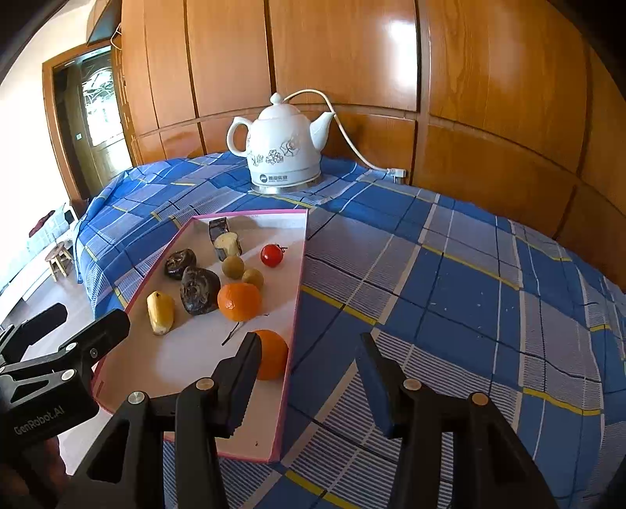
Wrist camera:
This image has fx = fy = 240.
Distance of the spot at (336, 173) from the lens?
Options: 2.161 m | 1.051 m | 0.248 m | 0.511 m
0.511 m
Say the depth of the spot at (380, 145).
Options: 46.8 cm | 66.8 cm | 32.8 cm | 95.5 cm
46.8 cm
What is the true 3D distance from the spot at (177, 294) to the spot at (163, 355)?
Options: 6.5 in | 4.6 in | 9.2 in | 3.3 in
3.3 in
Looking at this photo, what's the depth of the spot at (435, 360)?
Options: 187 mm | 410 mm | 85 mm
187 mm
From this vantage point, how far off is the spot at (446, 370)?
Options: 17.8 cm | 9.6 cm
17.8 cm
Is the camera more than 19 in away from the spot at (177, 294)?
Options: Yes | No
No
